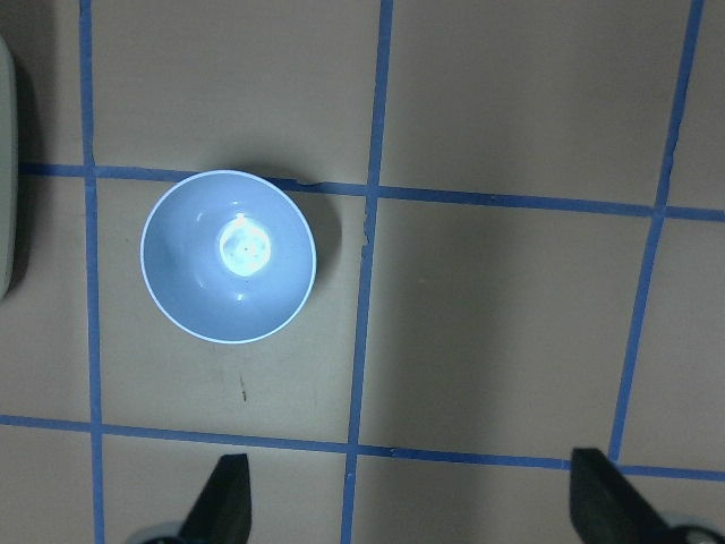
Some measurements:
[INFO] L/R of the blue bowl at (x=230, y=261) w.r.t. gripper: Left.
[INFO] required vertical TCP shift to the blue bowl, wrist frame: Up by 0.035 m.
